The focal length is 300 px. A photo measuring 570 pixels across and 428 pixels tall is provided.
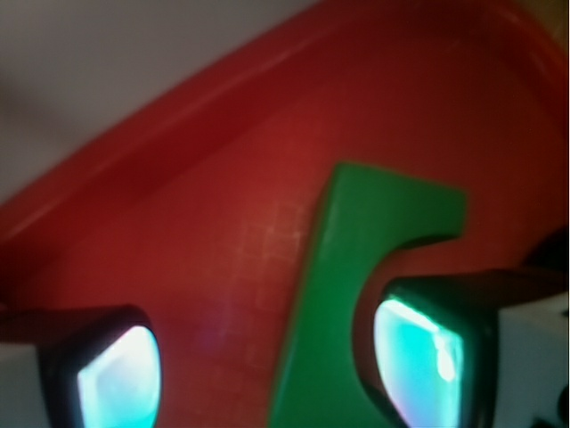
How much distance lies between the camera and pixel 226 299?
0.087 m

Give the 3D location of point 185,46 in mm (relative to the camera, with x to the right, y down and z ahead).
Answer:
(-31, -62, 103)

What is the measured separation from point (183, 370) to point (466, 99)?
0.128 meters

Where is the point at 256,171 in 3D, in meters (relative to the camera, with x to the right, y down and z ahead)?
(-0.005, -0.015, 0.094)

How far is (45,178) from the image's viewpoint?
0.079 m

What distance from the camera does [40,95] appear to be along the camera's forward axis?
10.1cm

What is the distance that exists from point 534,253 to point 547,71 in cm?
6.5

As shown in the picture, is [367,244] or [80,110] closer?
[367,244]

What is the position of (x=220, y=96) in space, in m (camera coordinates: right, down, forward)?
(-0.014, -0.035, 0.084)

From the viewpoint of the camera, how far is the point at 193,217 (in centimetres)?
9.2

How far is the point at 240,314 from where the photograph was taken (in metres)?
0.086

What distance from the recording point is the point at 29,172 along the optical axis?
0.094 m

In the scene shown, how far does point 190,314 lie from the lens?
87 millimetres

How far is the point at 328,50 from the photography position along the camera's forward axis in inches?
3.59

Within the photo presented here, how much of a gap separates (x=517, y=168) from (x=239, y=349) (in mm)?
108

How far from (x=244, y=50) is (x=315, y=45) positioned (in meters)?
0.022

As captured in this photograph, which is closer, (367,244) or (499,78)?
(367,244)

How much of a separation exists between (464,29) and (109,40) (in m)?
0.132

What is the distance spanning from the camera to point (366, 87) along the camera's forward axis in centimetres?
9.9

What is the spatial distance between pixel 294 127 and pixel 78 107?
0.076 meters
